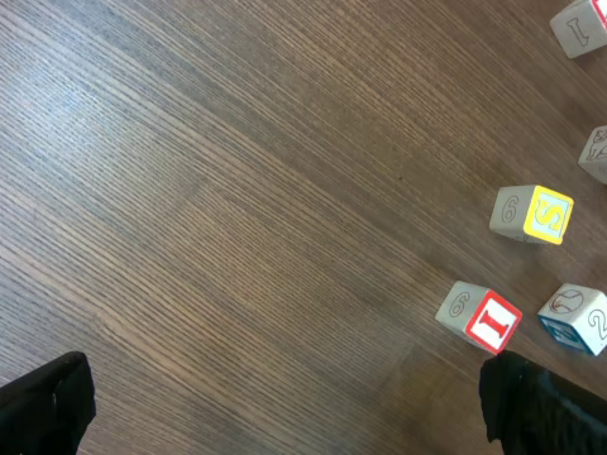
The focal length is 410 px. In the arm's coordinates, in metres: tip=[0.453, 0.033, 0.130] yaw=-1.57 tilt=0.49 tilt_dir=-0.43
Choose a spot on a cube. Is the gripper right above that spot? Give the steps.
Cube: pixel (581, 320)
Spot straight below the gripper: (238, 284)
Offset right in the image ≈ 0.208 m
Offset up in the image ≈ -0.023 m
Image right, in the arm's axes = (cos(yaw), sin(yaw)) = (cos(-1.57), sin(-1.57)) = (0.001, -1.000)
Image up, in the arm's axes = (-sin(yaw), cos(yaw)) = (1.000, 0.001)
Move = offset right × image right + offset up × image up = 0.208 × (0.001, -1.000) + (-0.023) × (1.000, 0.001) = (-0.023, -0.208) m
Target = tip + move = (0.453, 0.033) + (-0.023, -0.208) = (0.430, -0.175) m
Length of the move = √((-0.023)² + (-0.208)²) = 0.209 m
Lined up (within 0.02 m)? 0.209 ≥ 0.02, so no
